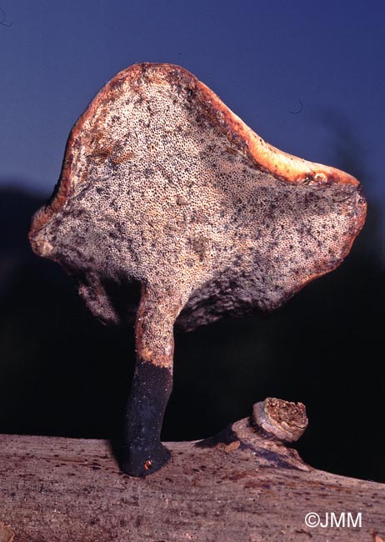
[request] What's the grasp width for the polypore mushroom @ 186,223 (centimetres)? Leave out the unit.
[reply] 2.7
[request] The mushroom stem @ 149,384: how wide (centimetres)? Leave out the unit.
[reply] 0.3
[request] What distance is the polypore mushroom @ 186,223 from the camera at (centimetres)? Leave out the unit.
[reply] 6.5
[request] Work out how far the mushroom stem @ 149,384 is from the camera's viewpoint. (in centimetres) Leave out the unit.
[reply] 6.4
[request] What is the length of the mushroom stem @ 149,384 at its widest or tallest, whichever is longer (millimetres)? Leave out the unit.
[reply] 16
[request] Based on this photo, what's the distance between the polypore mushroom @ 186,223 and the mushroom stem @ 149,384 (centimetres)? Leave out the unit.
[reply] 1.4
